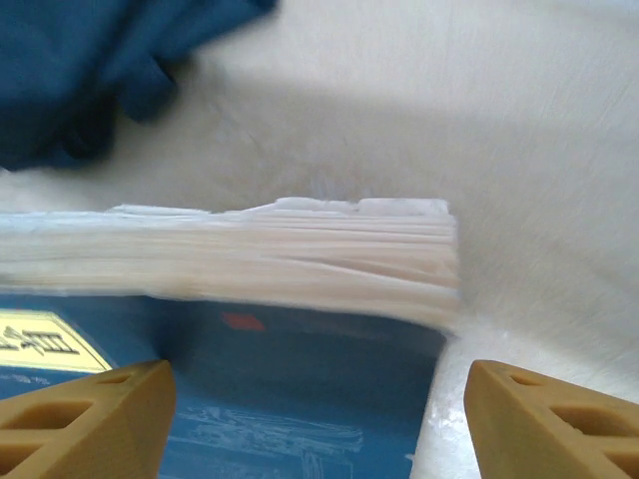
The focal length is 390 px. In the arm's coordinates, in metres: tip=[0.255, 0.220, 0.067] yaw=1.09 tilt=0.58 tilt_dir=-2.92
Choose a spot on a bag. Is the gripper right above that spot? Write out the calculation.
Bag: pixel (80, 70)
Going straight down, the gripper lands at: (320, 378)
Gap right in the picture: about -0.099 m
Gap up in the picture: about 0.093 m
Picture right, in the arm's axes = (cos(yaw), sin(yaw)) = (cos(1.09), sin(1.09)) = (0.462, 0.887)
Picture up, in the arm's axes = (-sin(yaw), cos(yaw)) = (-0.887, 0.462)
Move = gap right * picture right + gap up * picture up = -0.099 * (0.462, 0.887) + 0.093 * (-0.887, 0.462) = (-0.128, -0.045) m
Target = tip + move = (0.255, 0.220) + (-0.128, -0.045) = (0.127, 0.175) m
Distance to move = sqrt((-0.128)^2 + (-0.045)^2) = 0.136 m
Lined up (within 0.02 m)? 0.136 >= 0.02, so no
